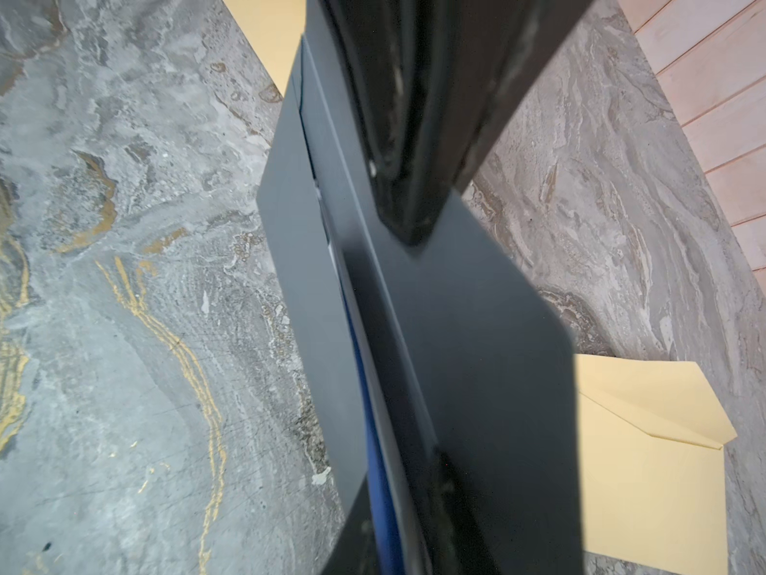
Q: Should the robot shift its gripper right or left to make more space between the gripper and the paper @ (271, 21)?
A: right
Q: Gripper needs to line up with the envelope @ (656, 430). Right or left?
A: right
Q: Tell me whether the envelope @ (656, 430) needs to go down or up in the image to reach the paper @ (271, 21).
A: up
